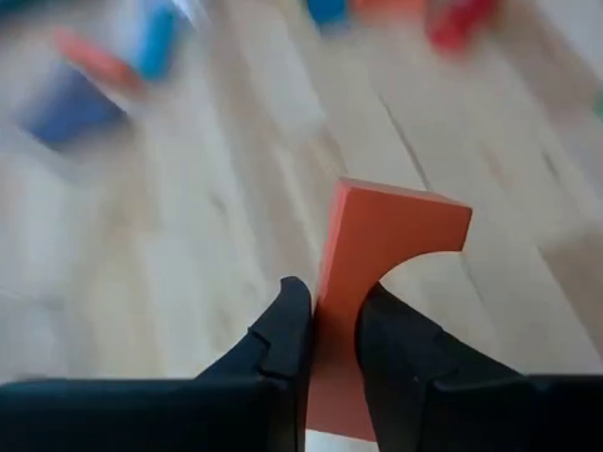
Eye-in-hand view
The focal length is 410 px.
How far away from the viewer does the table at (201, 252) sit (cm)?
30.5 cm.
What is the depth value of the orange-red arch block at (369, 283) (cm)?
9.2 cm.
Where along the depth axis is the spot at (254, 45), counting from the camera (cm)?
36.2 cm.
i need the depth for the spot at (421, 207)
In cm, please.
8.9 cm.
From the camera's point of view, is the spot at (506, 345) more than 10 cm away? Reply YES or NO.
YES.
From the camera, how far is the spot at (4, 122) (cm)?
41.1 cm.
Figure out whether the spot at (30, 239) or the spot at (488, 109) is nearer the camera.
The spot at (488, 109).
